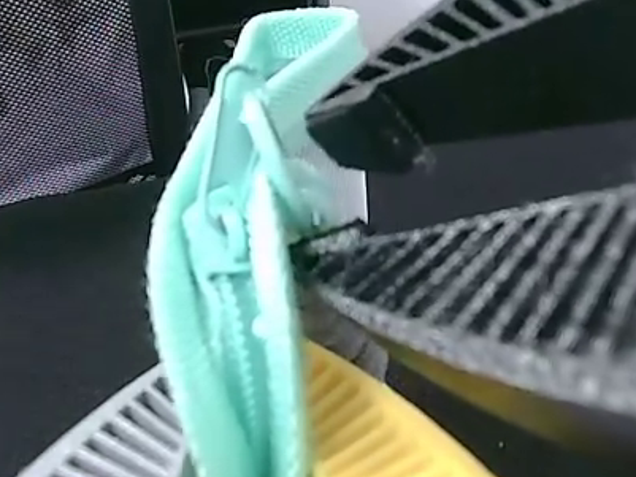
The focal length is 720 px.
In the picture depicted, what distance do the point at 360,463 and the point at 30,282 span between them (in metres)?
0.328

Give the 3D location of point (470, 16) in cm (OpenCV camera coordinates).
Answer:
(2.0, -2.9, 9.4)

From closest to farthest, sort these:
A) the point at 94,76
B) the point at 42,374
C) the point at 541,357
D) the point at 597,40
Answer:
the point at 541,357, the point at 597,40, the point at 42,374, the point at 94,76

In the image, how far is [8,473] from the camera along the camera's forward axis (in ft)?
0.975

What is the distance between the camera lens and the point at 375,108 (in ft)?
0.326

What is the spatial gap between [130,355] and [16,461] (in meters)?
0.066

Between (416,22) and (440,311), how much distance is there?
0.146 feet

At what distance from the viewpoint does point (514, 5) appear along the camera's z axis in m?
0.090

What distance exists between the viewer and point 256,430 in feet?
0.306

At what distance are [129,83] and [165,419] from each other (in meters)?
0.582

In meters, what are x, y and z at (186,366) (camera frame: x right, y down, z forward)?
(-0.016, 0.016, 0.089)

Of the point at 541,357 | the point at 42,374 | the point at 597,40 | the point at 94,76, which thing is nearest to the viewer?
the point at 541,357

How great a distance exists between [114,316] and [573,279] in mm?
322

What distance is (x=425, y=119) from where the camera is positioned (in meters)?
0.104

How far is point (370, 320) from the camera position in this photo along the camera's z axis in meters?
0.083

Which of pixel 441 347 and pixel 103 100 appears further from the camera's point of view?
pixel 103 100

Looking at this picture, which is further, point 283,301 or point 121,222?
point 121,222

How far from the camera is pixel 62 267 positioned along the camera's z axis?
0.389m

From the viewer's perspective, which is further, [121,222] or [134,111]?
[134,111]

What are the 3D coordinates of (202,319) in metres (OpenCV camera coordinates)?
(-0.015, 0.011, 0.094)

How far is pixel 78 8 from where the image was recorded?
1.874ft

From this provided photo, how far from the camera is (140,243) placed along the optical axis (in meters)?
0.401
